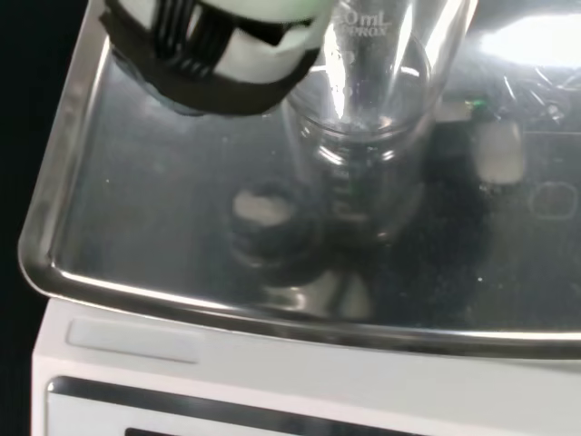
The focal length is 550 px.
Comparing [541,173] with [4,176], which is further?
[4,176]

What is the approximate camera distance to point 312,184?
6.14 inches

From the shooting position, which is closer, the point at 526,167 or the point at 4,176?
the point at 526,167

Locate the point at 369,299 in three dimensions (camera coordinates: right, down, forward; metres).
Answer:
(0.020, 0.021, 0.144)

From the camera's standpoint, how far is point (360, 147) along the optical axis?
0.159 meters

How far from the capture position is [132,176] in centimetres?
16.0

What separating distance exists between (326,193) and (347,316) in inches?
1.36

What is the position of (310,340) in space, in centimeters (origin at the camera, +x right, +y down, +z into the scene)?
(0.5, 3.1, 14.2)

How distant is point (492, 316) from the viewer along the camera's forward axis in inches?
5.52

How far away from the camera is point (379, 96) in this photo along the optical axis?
6.39 inches

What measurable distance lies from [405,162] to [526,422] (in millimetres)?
76

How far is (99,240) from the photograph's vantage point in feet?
0.504

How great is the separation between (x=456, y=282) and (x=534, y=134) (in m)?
0.048

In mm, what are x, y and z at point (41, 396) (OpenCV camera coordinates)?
(-73, 52, 163)

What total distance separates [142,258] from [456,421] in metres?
0.094

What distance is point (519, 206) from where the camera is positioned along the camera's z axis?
149 mm

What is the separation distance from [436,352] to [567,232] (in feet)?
0.154

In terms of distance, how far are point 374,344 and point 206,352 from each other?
0.048 meters

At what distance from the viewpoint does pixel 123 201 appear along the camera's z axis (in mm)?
158

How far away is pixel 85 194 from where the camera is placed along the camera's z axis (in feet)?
0.521

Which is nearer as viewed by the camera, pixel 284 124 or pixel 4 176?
pixel 284 124
